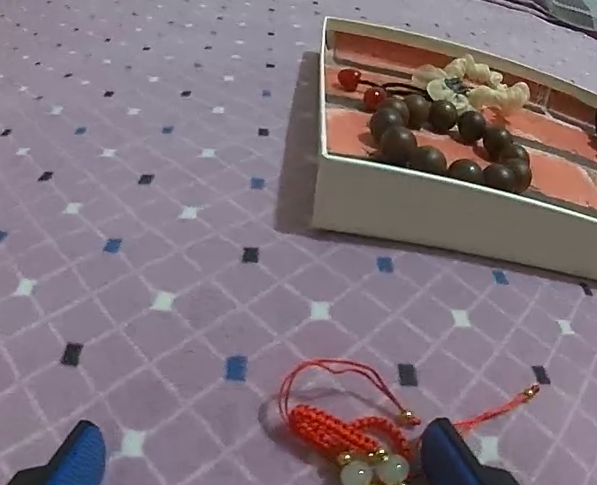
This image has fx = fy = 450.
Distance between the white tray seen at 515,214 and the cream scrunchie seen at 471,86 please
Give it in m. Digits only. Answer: 0.166
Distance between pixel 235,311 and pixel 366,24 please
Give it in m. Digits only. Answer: 0.286
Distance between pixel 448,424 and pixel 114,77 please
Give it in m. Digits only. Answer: 0.302
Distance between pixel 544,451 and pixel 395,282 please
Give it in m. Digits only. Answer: 0.081
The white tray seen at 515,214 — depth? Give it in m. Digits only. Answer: 0.164
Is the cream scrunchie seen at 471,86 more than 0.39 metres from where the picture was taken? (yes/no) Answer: No
